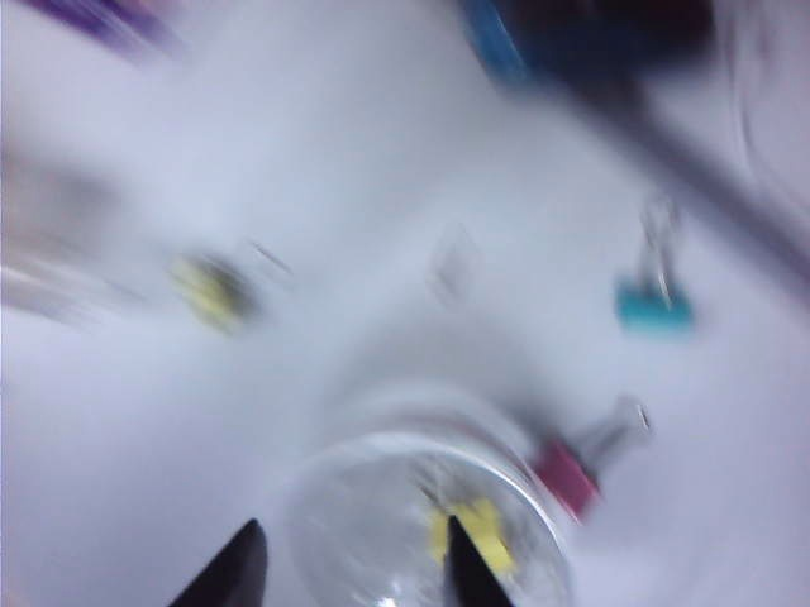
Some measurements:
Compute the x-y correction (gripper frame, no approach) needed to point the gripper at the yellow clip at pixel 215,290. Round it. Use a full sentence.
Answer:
In the end effector's frame, pointing the fingers straight at the yellow clip at pixel 215,290 calls for a shift of 8 centimeters to the left and 4 centimeters down.
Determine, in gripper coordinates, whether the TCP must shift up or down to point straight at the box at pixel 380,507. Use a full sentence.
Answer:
For pointing at the box at pixel 380,507, the required vertical shift in the gripper's frame is down.
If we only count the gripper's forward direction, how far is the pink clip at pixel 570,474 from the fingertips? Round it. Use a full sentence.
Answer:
The remaining forward travel before the fingers are even with the pink clip at pixel 570,474 is 10 centimeters.
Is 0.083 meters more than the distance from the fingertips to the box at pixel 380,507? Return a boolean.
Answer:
false
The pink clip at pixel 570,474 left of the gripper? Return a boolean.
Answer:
false
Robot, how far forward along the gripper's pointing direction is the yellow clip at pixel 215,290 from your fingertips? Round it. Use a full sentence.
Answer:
Only counting the approach direction, the yellow clip at pixel 215,290 is forward of the fingertip plane by 14 centimeters.
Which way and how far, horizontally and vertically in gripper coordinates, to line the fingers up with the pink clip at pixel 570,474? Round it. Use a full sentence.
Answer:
To line the gripper up with the pink clip at pixel 570,474 in its own frame, it should move 7 centimeters to the right and 10 centimeters down.
